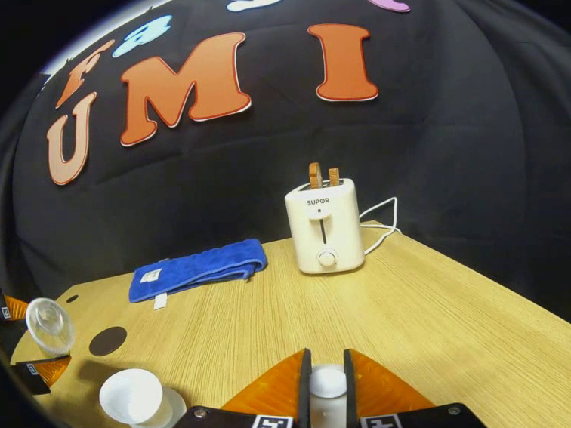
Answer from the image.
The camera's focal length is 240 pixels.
the blue towel at (226,263) to the white toaster at (323,208) straight line: 26 cm.
the white toaster real width: 12 cm.
